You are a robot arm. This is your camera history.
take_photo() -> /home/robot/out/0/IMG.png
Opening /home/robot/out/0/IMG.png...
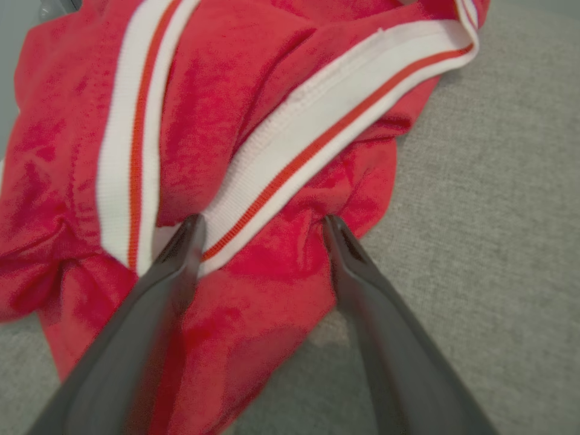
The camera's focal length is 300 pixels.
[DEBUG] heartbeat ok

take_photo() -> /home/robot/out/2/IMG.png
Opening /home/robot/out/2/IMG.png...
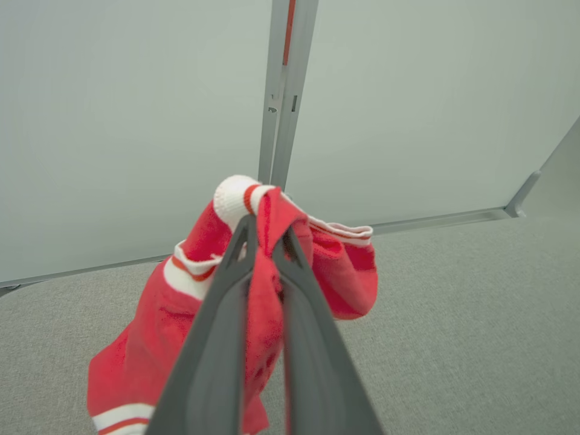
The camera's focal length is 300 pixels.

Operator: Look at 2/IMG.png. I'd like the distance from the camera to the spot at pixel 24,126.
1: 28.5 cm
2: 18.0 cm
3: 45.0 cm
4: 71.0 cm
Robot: 3: 45.0 cm
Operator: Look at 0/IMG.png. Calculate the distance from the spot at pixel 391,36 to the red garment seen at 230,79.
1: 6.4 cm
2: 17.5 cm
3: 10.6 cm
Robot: 1: 6.4 cm
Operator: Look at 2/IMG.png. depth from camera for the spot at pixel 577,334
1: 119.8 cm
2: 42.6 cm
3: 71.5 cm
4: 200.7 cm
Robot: 2: 42.6 cm
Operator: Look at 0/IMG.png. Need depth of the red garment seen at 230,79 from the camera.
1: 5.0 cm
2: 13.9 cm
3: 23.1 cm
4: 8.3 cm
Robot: 4: 8.3 cm
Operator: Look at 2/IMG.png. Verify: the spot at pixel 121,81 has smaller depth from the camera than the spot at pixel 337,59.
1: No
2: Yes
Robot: 2: Yes
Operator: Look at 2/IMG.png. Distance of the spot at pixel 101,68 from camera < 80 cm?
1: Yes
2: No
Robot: 1: Yes
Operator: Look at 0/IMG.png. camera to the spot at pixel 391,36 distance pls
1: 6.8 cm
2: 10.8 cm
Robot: 2: 10.8 cm
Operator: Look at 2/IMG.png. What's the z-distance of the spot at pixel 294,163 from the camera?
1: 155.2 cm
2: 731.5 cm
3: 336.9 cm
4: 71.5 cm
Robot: 4: 71.5 cm
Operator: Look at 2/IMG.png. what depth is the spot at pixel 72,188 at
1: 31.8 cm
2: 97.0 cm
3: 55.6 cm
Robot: 3: 55.6 cm
